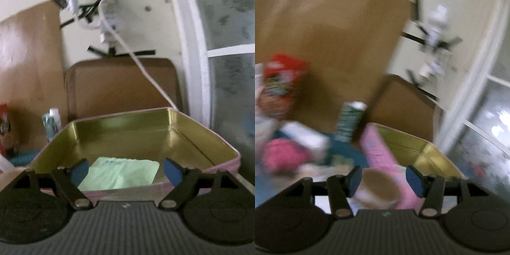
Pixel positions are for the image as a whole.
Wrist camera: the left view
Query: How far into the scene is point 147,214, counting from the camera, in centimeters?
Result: about 5 centimetres
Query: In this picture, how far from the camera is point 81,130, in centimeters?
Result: about 42 centimetres
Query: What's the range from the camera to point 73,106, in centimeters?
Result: about 43 centimetres
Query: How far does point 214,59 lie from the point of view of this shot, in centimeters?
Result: about 34 centimetres
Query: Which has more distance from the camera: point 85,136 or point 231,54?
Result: point 85,136
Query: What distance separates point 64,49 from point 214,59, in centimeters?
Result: about 46 centimetres
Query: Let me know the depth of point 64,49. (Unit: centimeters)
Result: about 39 centimetres
